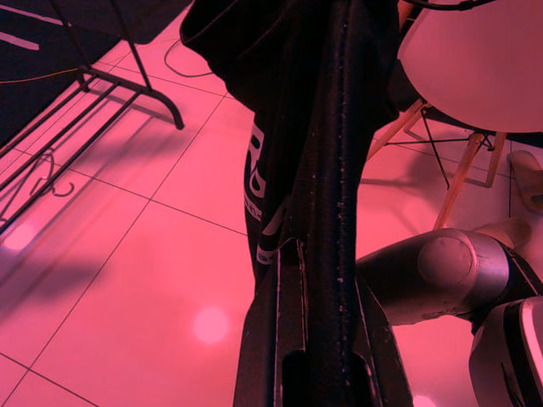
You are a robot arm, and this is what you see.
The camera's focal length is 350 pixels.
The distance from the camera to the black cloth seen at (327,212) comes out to 2.9 in.
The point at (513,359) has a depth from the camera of 8.7 in.
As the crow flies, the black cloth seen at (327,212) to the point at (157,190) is 43.7 in.
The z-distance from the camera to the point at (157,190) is 43.8 in.
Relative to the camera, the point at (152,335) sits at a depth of 34.2 in.
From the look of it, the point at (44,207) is 42.2 in from the camera.
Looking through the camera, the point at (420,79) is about 31.9 in away.
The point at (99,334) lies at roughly 34.2 in from the camera.
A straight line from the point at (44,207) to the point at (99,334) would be 18.4 in long.
